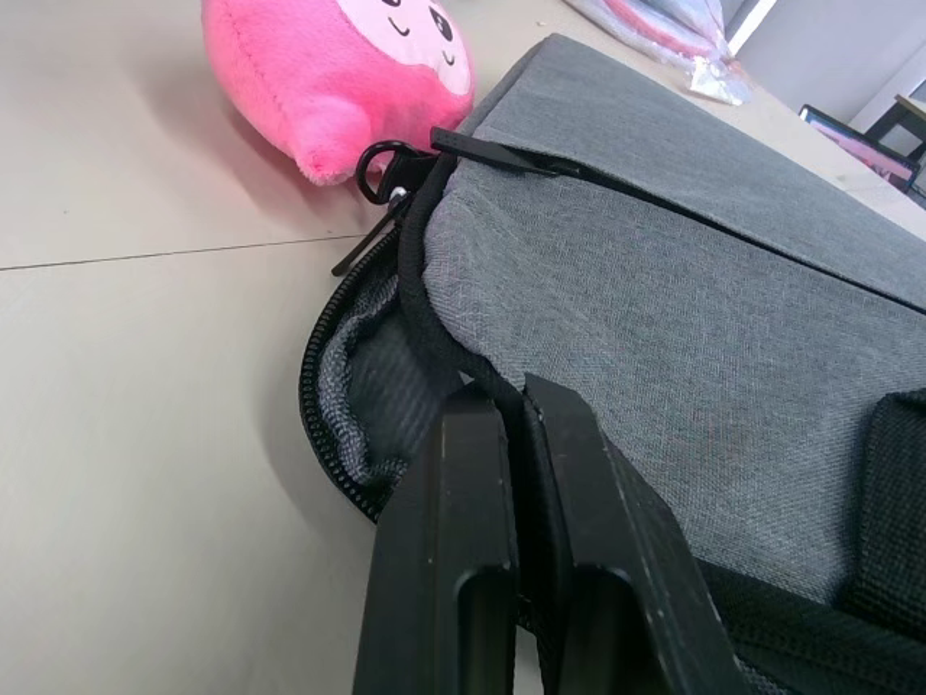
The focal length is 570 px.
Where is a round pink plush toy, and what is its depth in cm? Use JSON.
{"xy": [333, 78], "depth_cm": 15.9}
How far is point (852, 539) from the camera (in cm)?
10.1
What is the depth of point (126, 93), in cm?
16.7
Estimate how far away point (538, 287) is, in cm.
12.1
